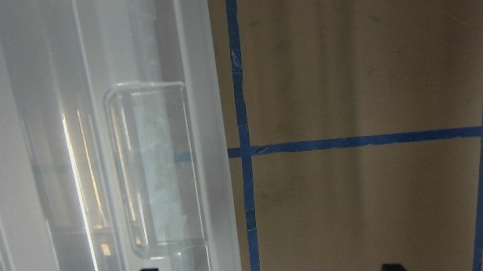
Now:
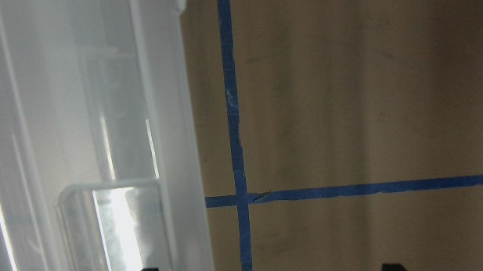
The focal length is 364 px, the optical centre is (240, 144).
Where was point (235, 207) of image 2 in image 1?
[239, 158]
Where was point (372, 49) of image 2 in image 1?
[360, 13]
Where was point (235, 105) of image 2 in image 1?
[239, 65]
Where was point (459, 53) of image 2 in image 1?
[439, 16]
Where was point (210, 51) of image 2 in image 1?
[217, 15]
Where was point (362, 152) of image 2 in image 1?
[352, 108]
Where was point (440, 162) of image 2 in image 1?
[423, 117]
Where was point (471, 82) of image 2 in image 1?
[450, 43]
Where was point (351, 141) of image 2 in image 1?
[343, 98]
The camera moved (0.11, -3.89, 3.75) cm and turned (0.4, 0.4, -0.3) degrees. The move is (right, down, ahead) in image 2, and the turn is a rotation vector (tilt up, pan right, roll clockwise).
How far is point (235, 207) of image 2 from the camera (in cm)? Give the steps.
Match in image 1: (239, 158)
Lens distortion: small
Without the rotation = (239, 158) rotated by (-0.4, -0.4, 0.3) degrees = (236, 161)
Shift in y = 161 - 207 = -46 px
Pixels from centre = 161 - 144 = 17 px
Depth = (focal length * move down - pixels from centre * move ahead) / shift = (364 * (-3.89) - 17 * 3.75) / (-46) = (-1415.96 - 63.75) / (-46) = -1479.71 / (-46) = 32.2 cm
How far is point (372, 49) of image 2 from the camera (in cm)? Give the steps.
Match in image 1: (360, 13)
Lens distortion: small
Without the rotation = (360, 13) rotated by (-0.4, -0.4, 0.3) degrees = (358, 17)
Shift in y = 17 - 49 = -32 px
Pixels from centre = 17 - 144 = -127 px
Depth = (focal length * move down - pixels from centre * move ahead) / shift = (364 * (-3.89) - (-127) * 3.75) / (-32) = (-1415.96 - (-476.25)) / (-32) = -939.71 / (-32) = 29.4 cm
